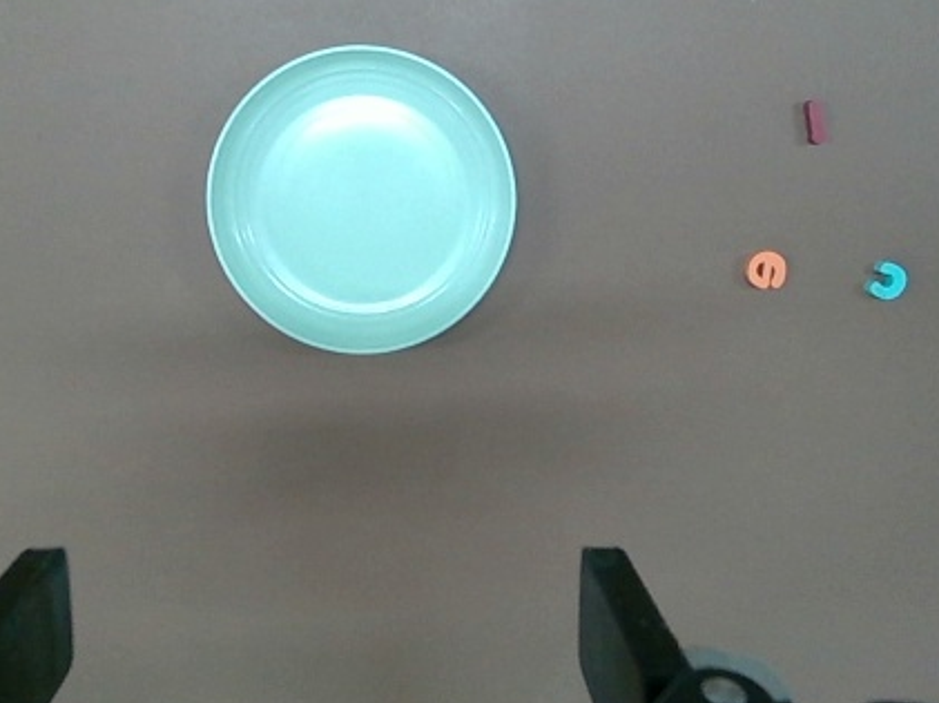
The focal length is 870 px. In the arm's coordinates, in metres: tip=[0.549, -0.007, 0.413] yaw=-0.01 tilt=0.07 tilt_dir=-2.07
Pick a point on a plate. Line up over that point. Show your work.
Plate: pixel (362, 201)
Going straight down, the gripper lands at: (388, 236)
Offset right in the picture ≈ -0.017 m
Offset up in the picture ≈ 0.023 m
Picture right, in the arm's axes = (cos(yaw), sin(yaw)) = (cos(-0.01), sin(-0.01)) = (1.000, -0.010)
Picture up, in the arm's axes = (-sin(yaw), cos(yaw)) = (0.010, 1.000)
Move = offset right × picture right + offset up × picture up = -0.017 × (1.000, -0.010) + 0.023 × (0.010, 1.000) = (-0.017, 0.023) m
Goal = tip + move = (0.549, -0.007) + (-0.017, 0.023) = (0.532, 0.016) m
Distance to move = √((-0.017)² + 0.023²) = 0.029 m
Lined up to begin with (within 0.02 m)? 0.029 ≥ 0.02, so no
